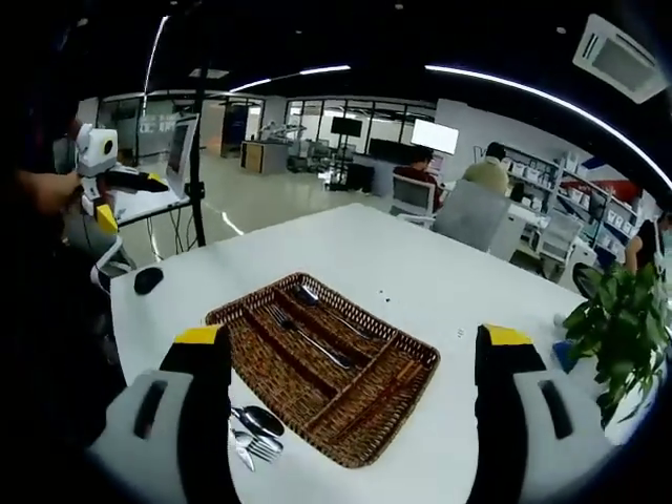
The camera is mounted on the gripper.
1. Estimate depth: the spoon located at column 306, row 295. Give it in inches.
Looks like 19 in.
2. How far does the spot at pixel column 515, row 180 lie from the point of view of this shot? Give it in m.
About 3.54 m.
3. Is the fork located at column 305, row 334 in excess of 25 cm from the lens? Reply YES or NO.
YES
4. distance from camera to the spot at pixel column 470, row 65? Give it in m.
It's roughly 2.36 m from the lens.
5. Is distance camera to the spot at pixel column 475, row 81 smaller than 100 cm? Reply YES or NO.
NO
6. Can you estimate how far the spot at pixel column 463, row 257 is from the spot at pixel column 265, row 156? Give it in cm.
It comes to 469 cm.
